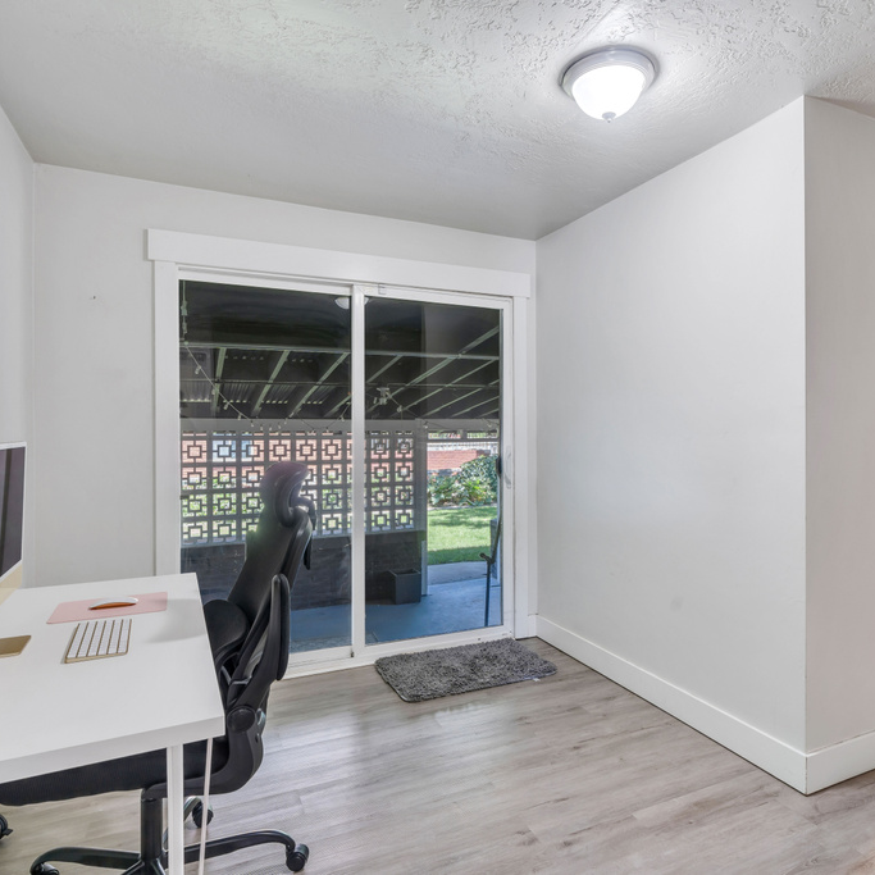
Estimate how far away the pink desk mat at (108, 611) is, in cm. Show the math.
Opposite edges: (52, 613), (167, 602)
Real span ≈ 33.6 cm
Span in the image = sqrt((167 - 52)^2 + (613 - 602)^2) = 116 px
Focal length ≈ 650 px
Distance from the camera = focal length * real span / span in the image = 650 * 33.6 / 116 = 188.3 cm
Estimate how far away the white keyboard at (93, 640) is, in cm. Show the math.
Opposite edges: (63, 661), (131, 620)
Real span ≈ 19.7 cm
Span in the image = sqrt((131 - 63)^2 + (661 - 620)^2) = 79 px
Distance from the camera = focal length * real span / span in the image = 650 * 19.7 / 79 = 162.1 cm
